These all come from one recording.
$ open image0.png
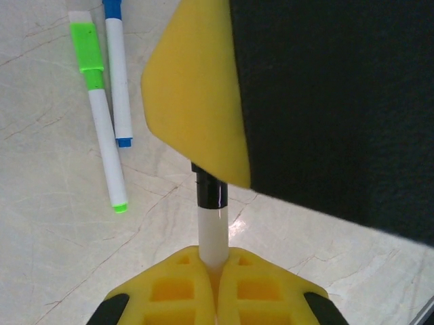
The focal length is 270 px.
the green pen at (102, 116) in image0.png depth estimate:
0.150 metres
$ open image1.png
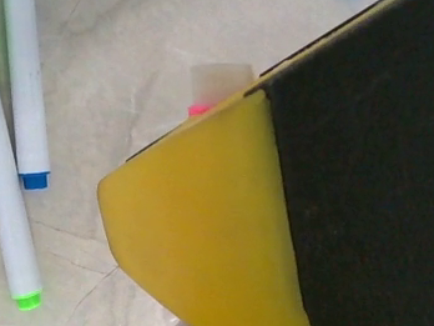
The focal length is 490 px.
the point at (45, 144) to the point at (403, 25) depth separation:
0.117 metres
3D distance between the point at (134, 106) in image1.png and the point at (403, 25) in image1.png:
0.145 metres
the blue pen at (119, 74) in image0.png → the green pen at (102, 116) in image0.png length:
0.026 metres
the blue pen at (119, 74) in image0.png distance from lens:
0.153 metres
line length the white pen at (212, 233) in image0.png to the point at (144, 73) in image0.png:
0.047 metres
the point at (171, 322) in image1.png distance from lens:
0.191 metres
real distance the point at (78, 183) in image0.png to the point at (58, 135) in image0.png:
0.029 metres
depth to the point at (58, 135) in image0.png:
0.150 metres
